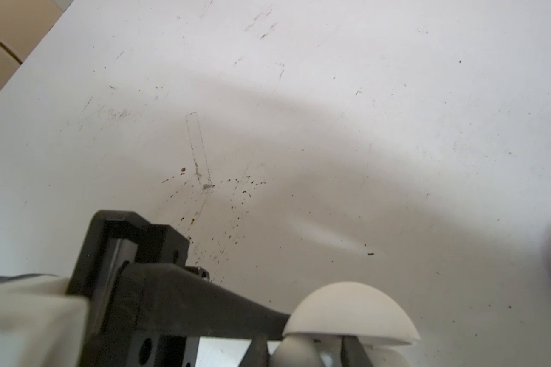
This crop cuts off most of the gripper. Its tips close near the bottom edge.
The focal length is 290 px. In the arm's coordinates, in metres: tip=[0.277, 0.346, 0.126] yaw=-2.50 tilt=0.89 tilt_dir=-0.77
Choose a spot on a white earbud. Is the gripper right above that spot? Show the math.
White earbud: pixel (300, 361)
Where the gripper would land: (301, 353)
Offset right in the image ≈ 0.000 m
Offset up in the image ≈ -0.001 m
Image right, in the arm's axes = (cos(yaw), sin(yaw)) = (cos(-2.50), sin(-2.50)) = (-0.801, -0.598)
Image up, in the arm's axes = (-sin(yaw), cos(yaw)) = (0.598, -0.801)
Move = offset right × image right + offset up × image up = 0.000 × (-0.801, -0.598) + (-0.001) × (0.598, -0.801) = (-0.001, 0.001) m
Target = tip + move = (0.277, 0.346) + (-0.001, 0.001) = (0.276, 0.347) m
Distance to move = √((-0.001)² + 0.001²) = 0.001 m
Lined up (within 0.02 m)? 0.001 < 0.02, so yes
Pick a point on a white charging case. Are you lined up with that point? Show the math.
White charging case: pixel (348, 310)
Where the gripper would land: (301, 353)
Offset right in the image ≈ 0.017 m
Offset up in the image ≈ 0.012 m
Image right, in the arm's axes = (cos(yaw), sin(yaw)) = (cos(-2.50), sin(-2.50)) = (-0.801, -0.598)
Image up, in the arm's axes = (-sin(yaw), cos(yaw)) = (0.598, -0.801)
Move = offset right × image right + offset up × image up = 0.017 × (-0.801, -0.598) + 0.012 × (0.598, -0.801) = (-0.006, -0.020) m
Target = tip + move = (0.277, 0.346) + (-0.006, -0.020) = (0.271, 0.326) m
Distance to move = √((-0.006)² + (-0.020)²) = 0.021 m
Lined up (within 0.02 m)? 0.021 ≥ 0.02, so no
